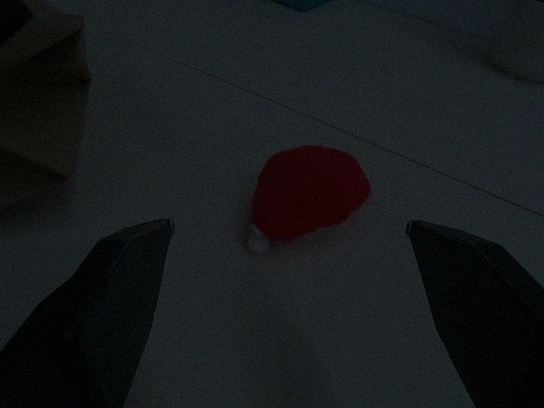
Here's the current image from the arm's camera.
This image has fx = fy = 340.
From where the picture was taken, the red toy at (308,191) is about 0.17 metres away.
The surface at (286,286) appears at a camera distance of 0.18 metres.
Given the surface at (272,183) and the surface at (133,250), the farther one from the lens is the surface at (272,183).
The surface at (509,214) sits 0.24 metres from the camera.
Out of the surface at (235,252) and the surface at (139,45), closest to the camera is the surface at (235,252).
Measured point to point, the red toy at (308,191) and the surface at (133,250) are 0.11 metres apart.
